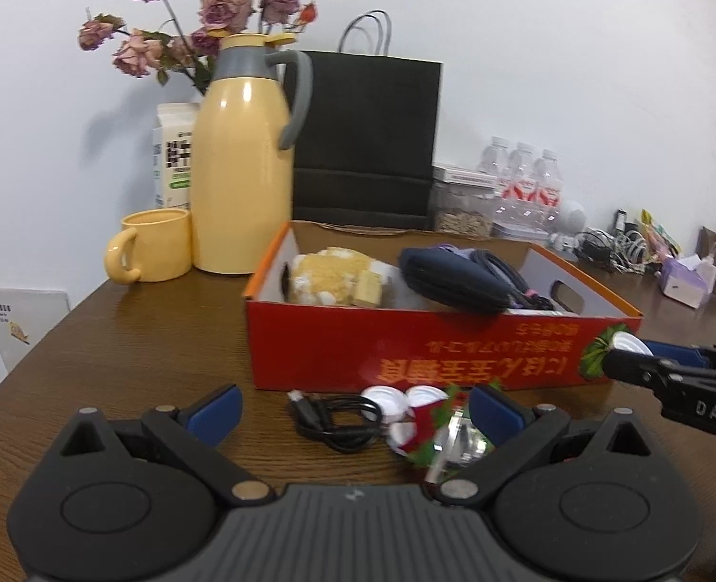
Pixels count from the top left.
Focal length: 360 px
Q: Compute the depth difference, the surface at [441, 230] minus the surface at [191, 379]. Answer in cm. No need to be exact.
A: Roughly 34 centimeters.
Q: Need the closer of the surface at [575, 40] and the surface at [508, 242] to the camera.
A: The surface at [508, 242].
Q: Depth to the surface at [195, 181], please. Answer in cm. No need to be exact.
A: Roughly 40 centimeters.
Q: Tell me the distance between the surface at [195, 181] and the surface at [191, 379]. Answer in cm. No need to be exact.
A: Roughly 27 centimeters.
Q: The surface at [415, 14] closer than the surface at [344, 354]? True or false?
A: False.
